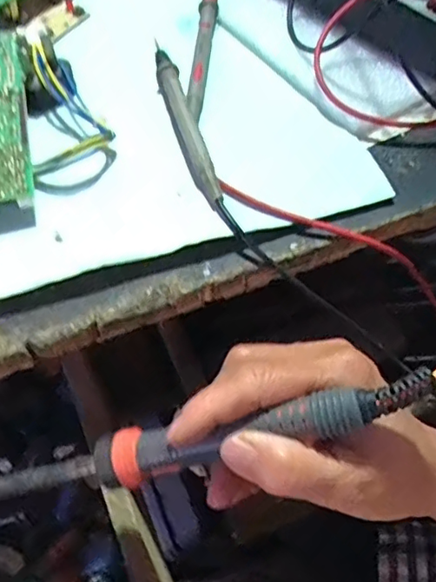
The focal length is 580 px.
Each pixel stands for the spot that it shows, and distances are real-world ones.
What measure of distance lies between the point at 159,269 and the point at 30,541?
0.642ft

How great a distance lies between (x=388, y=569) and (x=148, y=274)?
1.091ft

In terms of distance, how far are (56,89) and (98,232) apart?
0.318 ft

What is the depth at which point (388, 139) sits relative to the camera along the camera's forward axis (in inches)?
13.14

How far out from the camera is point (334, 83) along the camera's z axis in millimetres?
342

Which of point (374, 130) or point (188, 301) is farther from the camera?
point (374, 130)

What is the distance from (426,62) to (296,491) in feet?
0.825

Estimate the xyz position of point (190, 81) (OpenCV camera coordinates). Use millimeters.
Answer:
(-16, -122, 352)

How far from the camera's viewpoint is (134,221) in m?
0.301

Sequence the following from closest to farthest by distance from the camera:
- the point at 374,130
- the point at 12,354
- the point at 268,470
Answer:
the point at 268,470 < the point at 12,354 < the point at 374,130

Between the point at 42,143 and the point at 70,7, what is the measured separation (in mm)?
114

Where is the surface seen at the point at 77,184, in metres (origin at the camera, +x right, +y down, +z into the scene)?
(-0.075, -0.056, 0.319)

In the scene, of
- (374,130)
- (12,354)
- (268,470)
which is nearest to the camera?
(268,470)

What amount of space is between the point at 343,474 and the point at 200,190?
15.7 centimetres

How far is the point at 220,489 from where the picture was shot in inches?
10.18

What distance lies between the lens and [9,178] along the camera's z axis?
0.980ft

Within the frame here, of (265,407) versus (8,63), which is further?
(8,63)

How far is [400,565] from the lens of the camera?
447 mm

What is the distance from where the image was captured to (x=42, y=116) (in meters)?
0.351

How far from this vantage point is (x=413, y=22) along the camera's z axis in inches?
13.03

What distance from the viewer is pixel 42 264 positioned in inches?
11.19

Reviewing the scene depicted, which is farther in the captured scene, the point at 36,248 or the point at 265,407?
the point at 36,248

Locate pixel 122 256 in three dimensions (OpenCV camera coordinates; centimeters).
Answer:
(-4.6, -1.6, 28.5)
